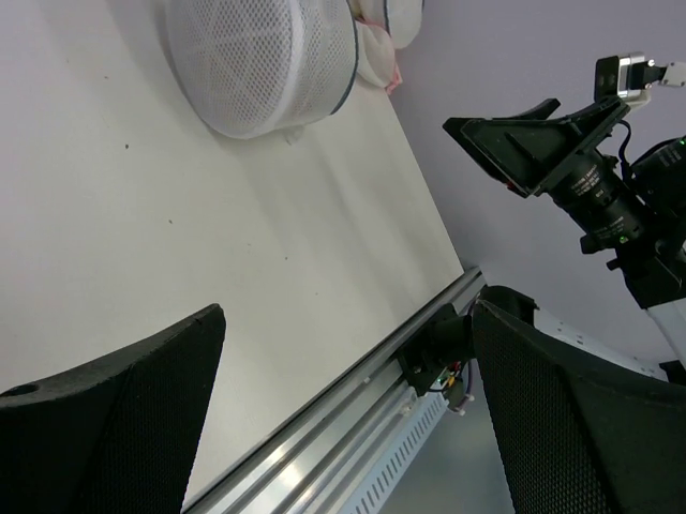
Prompt: Say whether the point at x=488, y=114 sits closer to the lens than the point at x=402, y=273 does. (Y/N)
Response: N

Prompt: Estimate the extra distance from the camera to the point at x=487, y=254 compared with the point at x=369, y=198. A rough figure will do. Use a full sentence.
Response: Seen from the camera, the point at x=487, y=254 lies further off than the point at x=369, y=198 by about 229 mm.

Prompt: How long would a straight line from the point at x=487, y=254 to the point at x=306, y=141 be? A rough figure will do. Use a full sentence.
Response: The distance separating the point at x=487, y=254 and the point at x=306, y=141 is roughly 483 mm.

Prompt: I'd like the distance from the camera to the point at x=489, y=233. A rough figure will do. Use a full sentence.
Response: The range from the camera to the point at x=489, y=233 is 847 mm.

Prompt: Can you tell how far the point at x=152, y=479 is from the camera? A rough figure will do. Use a full sentence.
Response: Looking through the camera, the point at x=152, y=479 is about 98 mm away.

Prompt: Camera-to-point at x=306, y=141 range? A rough figure will do. Use a full sentence.
Response: The z-distance from the camera to the point at x=306, y=141 is 553 mm.

Prompt: What's the as-the-crow-flies distance from the point at x=402, y=273 to the point at x=369, y=198? A rough figure will do. Use a full sentence.
Response: The straight-line distance between the point at x=402, y=273 and the point at x=369, y=198 is 124 mm.

Prompt: Find the distance between the point at x=488, y=114 and the point at x=489, y=233. A rough figure will do. Use a full sentence.
Response: Measured point to point, the point at x=488, y=114 and the point at x=489, y=233 are 232 mm apart.

